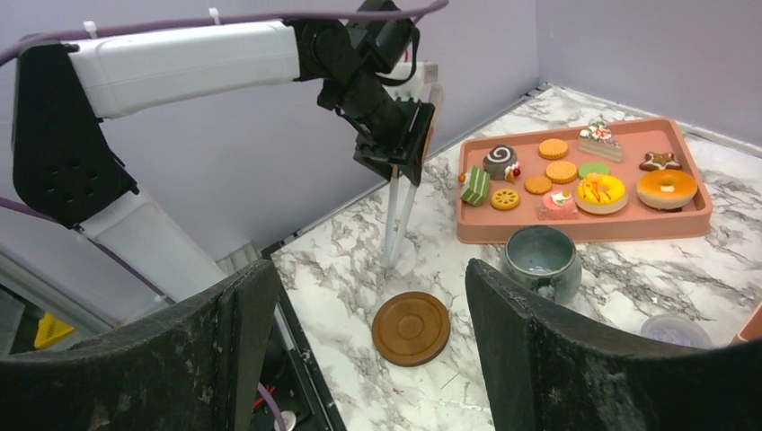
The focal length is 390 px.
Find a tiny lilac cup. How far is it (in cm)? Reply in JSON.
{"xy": [674, 329], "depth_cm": 39.2}
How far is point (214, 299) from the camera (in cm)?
10.0
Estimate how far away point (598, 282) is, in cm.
50.9
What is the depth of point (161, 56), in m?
0.30
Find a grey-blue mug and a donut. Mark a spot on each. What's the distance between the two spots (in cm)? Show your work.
Grey-blue mug: pixel (539, 262), depth ≈ 48.7 cm
Donut: pixel (668, 187), depth ≈ 52.1 cm
Difference in the image plane ≈ 21.3 cm
Depth difference = 52.1 - 48.7 = 3.4 cm
Straight-line distance = √(difference in the image plane² + depth difference²) = √(21.3² + 3.4²) = 21.6 cm
